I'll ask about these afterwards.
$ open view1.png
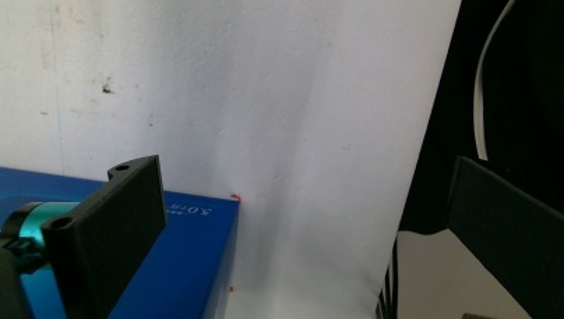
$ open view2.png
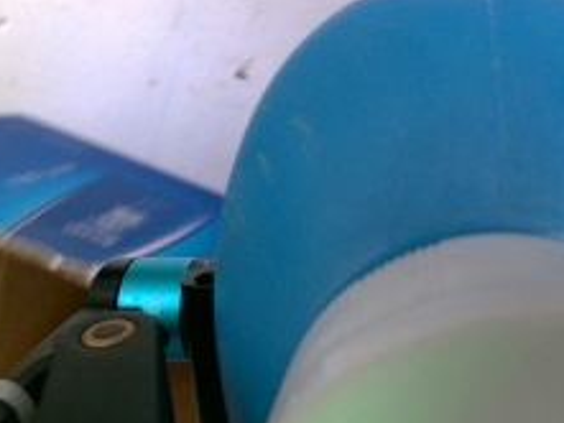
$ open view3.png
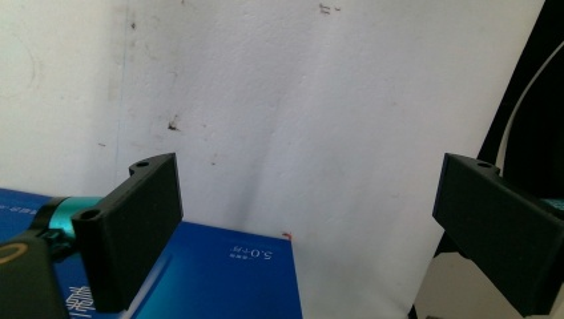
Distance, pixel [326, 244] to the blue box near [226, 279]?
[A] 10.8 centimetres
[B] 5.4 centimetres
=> A
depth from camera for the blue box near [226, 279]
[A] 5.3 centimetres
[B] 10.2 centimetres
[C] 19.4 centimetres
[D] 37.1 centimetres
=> C
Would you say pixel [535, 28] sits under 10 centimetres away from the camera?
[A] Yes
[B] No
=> B
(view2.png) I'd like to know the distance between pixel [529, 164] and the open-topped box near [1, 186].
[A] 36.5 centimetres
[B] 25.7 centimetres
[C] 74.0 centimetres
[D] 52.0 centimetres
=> B
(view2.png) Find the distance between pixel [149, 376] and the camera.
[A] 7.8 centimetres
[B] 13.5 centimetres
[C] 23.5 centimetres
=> A
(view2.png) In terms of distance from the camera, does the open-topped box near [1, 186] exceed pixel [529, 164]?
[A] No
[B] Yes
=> B
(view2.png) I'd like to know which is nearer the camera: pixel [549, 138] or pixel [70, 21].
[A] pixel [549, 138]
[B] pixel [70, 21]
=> A
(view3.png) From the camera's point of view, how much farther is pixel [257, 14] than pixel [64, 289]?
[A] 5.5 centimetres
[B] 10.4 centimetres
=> A
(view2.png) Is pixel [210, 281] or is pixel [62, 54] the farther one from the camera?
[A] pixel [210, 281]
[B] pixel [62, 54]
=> B
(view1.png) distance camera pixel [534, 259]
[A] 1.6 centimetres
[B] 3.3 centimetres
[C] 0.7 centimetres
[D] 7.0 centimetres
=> D
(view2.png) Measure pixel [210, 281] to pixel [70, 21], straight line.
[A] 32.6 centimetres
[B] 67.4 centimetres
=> A
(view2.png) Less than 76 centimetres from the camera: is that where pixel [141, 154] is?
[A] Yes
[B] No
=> A
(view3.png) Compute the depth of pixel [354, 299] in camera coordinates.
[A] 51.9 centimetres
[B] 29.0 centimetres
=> B
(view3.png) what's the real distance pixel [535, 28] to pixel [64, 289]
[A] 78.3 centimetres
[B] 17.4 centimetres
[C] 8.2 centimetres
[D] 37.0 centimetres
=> D
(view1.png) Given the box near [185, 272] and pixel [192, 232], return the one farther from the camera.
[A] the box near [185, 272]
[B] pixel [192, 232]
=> B
